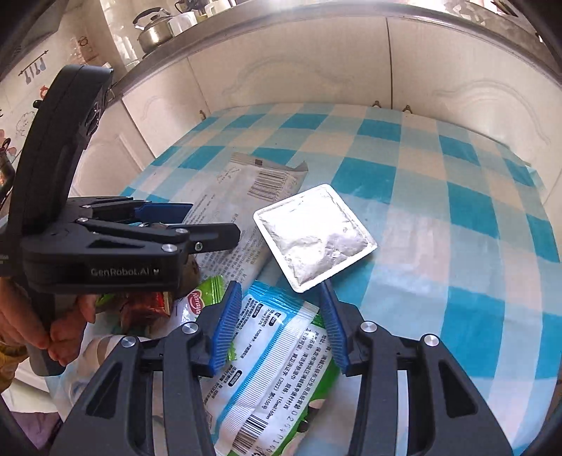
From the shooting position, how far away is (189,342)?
6.8 cm

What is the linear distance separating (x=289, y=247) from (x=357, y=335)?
7.3 centimetres

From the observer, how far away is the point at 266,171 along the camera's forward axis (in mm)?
180

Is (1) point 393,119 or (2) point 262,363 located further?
(1) point 393,119

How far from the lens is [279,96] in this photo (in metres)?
0.357

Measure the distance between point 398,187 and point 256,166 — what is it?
129 mm

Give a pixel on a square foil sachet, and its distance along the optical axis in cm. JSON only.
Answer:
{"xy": [316, 235], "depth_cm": 13.9}

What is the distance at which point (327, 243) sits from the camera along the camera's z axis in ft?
0.445

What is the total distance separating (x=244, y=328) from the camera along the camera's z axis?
115 mm

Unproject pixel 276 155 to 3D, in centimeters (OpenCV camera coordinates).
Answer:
(-0.6, -8.7, 23.7)

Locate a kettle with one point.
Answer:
[155,32]

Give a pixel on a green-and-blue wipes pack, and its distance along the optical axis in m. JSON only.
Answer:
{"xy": [274, 358], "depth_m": 0.102}

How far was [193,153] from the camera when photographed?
0.301m

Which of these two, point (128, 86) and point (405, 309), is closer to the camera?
point (405, 309)

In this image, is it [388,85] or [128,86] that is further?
[128,86]

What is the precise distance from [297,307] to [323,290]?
0.021 meters

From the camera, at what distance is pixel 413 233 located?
13.9 cm

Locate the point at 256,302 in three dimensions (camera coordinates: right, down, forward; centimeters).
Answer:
(-1.5, 4.3, 12.4)

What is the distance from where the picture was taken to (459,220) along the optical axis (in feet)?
0.441

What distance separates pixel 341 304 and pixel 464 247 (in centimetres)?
11.5
